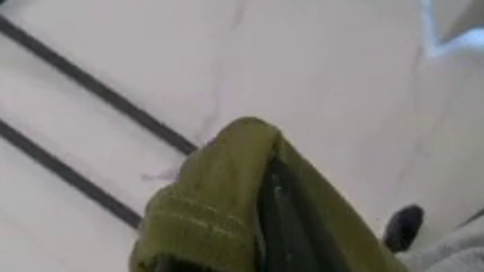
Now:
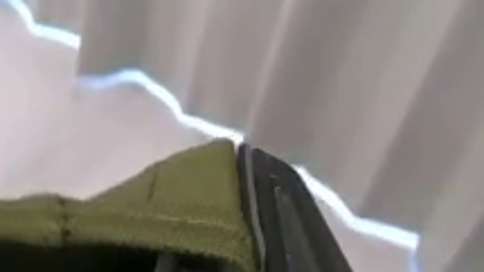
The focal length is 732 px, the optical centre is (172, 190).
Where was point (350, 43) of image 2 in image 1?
out of view
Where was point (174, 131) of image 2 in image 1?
out of view
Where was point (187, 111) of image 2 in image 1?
out of view
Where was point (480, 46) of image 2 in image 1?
out of view
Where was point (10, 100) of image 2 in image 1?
out of view
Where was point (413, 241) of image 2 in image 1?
out of view
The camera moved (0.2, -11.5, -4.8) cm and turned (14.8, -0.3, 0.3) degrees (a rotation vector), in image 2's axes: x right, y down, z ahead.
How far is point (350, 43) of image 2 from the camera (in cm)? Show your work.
Same point in image 1: out of view, so can't triangulate
Depth by eye ≈ 126.0 cm
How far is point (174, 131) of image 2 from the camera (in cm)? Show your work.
Same point in image 1: out of view, so can't triangulate
Depth by eye ≈ 153.6 cm
